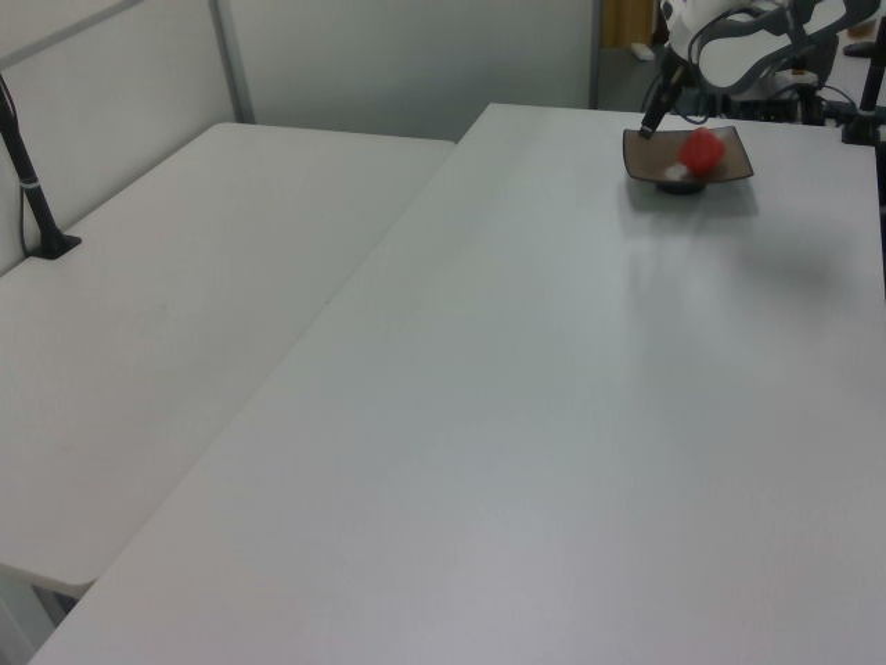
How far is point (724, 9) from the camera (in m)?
1.193
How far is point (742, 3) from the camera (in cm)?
118.4
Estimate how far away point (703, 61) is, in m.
1.158
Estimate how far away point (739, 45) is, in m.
1.112
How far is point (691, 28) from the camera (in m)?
1.245
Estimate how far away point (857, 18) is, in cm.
100.8
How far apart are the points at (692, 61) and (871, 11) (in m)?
0.313
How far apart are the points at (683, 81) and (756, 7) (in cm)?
18.5
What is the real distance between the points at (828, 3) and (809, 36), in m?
0.046
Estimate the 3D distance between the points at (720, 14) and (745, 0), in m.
0.037
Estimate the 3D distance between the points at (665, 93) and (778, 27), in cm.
29.1
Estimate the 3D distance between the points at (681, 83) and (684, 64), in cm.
3.0
